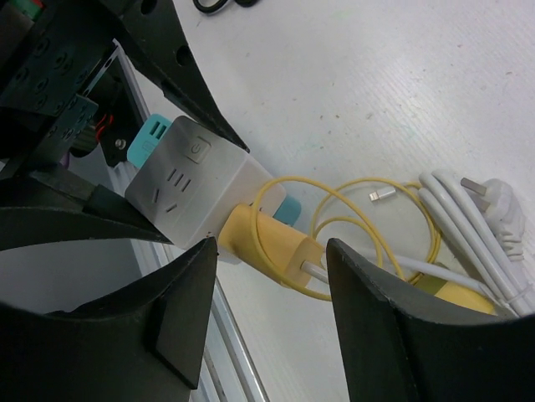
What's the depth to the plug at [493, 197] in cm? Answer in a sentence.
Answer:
The depth is 23.9 centimetres.
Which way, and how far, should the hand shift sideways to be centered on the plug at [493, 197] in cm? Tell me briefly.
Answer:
For the plug at [493, 197]: 16.3 centimetres right.
